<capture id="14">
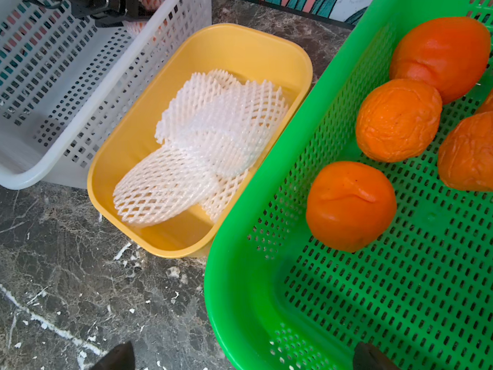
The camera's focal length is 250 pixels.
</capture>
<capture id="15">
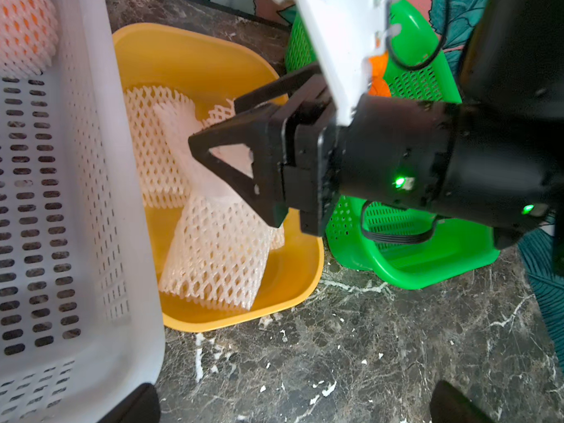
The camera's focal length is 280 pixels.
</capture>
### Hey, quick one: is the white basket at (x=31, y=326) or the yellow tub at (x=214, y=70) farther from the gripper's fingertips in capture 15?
The yellow tub

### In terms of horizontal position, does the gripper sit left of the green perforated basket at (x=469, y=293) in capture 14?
Yes

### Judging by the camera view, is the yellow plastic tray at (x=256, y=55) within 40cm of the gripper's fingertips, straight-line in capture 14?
Yes

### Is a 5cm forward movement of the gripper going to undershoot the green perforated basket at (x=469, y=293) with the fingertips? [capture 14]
Yes

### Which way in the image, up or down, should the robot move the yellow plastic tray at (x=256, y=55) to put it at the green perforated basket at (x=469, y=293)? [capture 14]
Down

